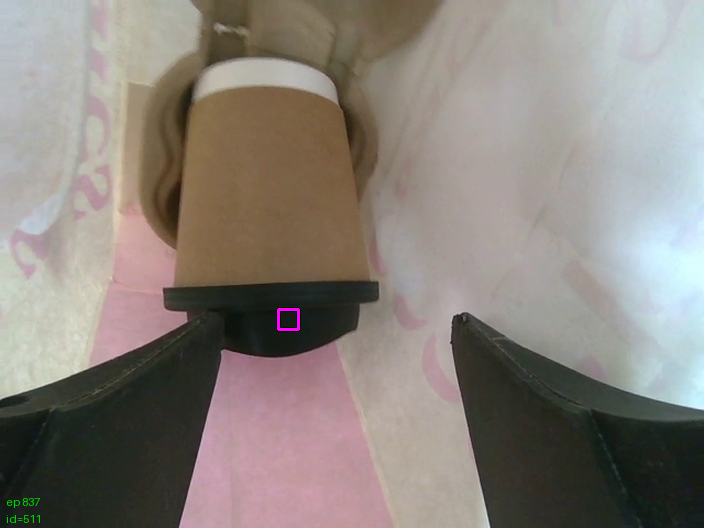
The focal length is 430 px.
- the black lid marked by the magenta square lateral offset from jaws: left 17 mm
